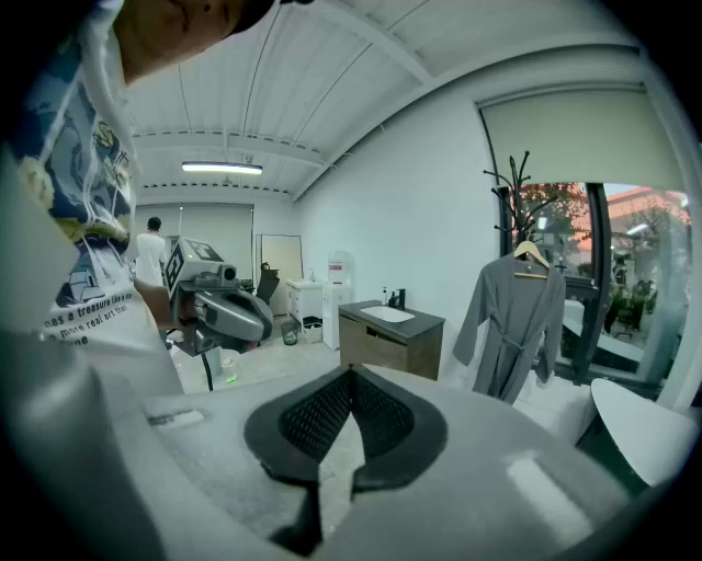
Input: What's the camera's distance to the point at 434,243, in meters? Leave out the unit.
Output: 1.135
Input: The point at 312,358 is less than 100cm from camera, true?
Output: Nope.
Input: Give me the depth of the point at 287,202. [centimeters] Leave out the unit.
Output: 349.7
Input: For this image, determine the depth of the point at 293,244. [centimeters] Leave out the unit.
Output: 342.1
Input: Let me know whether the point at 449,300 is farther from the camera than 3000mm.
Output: Nope.
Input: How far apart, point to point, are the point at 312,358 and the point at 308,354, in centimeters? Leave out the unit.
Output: 10.3
